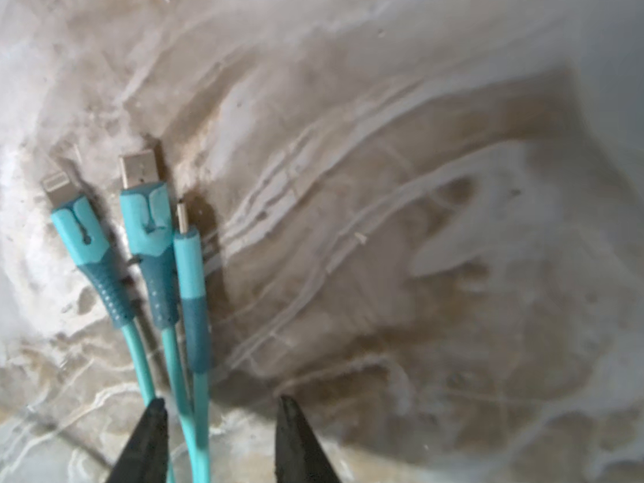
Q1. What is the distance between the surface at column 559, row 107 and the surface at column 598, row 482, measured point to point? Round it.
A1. 0.08 meters.

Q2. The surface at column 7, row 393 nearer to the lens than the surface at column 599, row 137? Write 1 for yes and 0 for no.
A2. 0

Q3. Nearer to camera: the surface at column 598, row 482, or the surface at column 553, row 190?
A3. The surface at column 553, row 190.

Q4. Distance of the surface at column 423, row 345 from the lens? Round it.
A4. 0.10 meters.

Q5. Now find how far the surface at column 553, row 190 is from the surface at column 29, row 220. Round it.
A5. 0.12 meters.

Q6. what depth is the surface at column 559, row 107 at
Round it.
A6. 0.08 meters.

